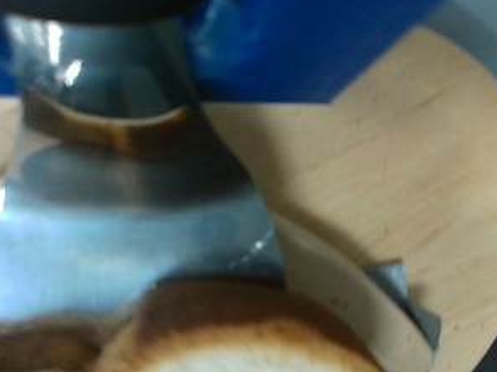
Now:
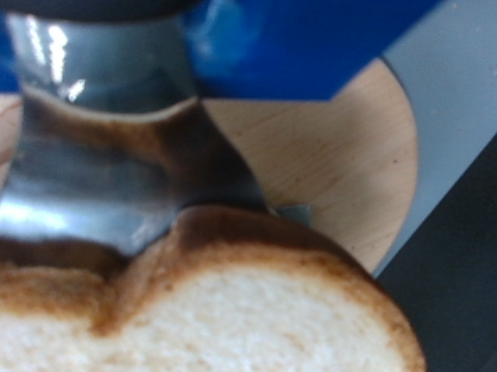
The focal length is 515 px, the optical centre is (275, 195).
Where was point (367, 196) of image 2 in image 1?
[477, 256]
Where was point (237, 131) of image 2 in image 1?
[313, 163]
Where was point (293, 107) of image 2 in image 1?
[385, 133]
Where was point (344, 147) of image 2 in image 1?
[448, 189]
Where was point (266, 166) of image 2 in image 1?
[347, 212]
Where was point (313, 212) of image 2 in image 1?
[407, 276]
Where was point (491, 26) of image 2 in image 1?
out of view
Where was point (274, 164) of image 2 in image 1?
[358, 210]
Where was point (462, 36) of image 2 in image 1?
out of view
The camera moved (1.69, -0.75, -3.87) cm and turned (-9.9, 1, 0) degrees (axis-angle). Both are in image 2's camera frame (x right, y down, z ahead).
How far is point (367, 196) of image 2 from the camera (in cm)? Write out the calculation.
Match in image 1: (477, 256)
Lens distortion: small
With the camera's turn undone = (477, 256) rotated by (9.9, -1, 0) degrees = (466, 167)
Disparity in x = 466 - 367 = 99 px
Pixels from centre = 466 - 275 = 191 px
Depth = (focal length · move right - pixels from centre · move ahead) / disparity = (515 · 1.69 - 191 · (-3.87)) / 99 = (870.35 - (-739.17)) / 99 = 1609.52 / 99 = 16.3 cm
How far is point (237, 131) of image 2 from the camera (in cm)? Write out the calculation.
Match in image 1: (313, 163)
Lens distortion: small
With the camera's turn undone = (313, 163) rotated by (9.9, -1, 0) degrees = (305, 72)
Disparity in x = 305 - 237 = 68 px
Pixels from centre = 305 - 275 = 30 px
Depth = (focal length · move right - pixels from centre · move ahead) / disparity = (515 · 1.69 - 30 · (-3.87)) / 68 = (870.35 - (-116.1)) / 68 = 986.45 / 68 = 14.5 cm
